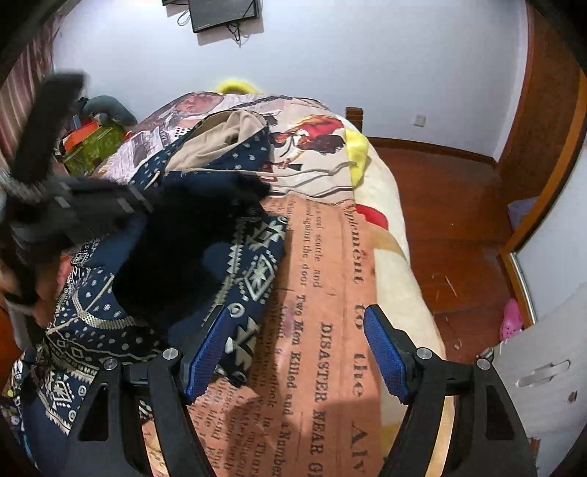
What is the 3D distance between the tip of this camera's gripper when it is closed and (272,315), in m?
0.063

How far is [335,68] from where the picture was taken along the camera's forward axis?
41.88 inches

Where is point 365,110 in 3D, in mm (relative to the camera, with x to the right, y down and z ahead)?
(480, -952, 1294)

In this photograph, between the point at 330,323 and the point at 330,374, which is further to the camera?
the point at 330,323

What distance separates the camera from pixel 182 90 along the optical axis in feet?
3.770

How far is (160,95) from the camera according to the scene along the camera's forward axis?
1.140m

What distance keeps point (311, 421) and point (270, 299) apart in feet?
0.361

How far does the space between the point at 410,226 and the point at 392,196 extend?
2.217 feet

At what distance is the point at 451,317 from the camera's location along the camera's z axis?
2.330 feet

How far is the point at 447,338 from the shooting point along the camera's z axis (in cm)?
66.7

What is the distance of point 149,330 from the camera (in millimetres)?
181

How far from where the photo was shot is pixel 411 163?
134.0 cm

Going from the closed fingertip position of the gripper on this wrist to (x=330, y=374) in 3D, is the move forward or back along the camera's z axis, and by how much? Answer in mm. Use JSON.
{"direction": "forward", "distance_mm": 27}

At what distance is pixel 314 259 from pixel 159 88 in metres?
1.777

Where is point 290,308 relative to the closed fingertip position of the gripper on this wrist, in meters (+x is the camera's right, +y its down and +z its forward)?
(-0.006, 0.015, 0.059)

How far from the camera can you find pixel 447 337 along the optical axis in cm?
67.0

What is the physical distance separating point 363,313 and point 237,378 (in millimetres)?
119

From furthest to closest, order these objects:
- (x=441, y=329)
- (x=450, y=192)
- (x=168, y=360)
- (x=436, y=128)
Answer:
(x=436, y=128) > (x=450, y=192) > (x=441, y=329) > (x=168, y=360)

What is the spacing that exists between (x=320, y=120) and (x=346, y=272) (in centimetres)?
39.0

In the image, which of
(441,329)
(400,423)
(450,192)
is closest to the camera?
(400,423)

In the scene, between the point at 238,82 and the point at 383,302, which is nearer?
the point at 383,302

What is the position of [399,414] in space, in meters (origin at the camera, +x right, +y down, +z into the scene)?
(0.083, 0.134, 0.129)

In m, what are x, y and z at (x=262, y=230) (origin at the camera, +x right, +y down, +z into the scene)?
(-0.031, -0.015, 0.204)

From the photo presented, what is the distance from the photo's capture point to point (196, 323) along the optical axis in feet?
0.560

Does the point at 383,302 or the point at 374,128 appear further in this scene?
the point at 374,128

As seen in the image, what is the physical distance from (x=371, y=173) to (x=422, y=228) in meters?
0.725

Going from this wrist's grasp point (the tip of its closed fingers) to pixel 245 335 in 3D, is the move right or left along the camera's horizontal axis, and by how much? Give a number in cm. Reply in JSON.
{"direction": "left", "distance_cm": 3.7}
